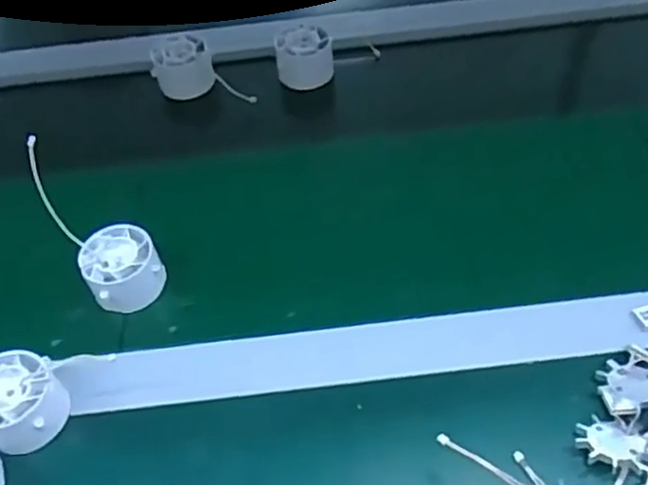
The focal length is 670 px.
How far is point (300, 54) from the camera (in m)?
0.58
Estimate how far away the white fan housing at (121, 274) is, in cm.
46.7
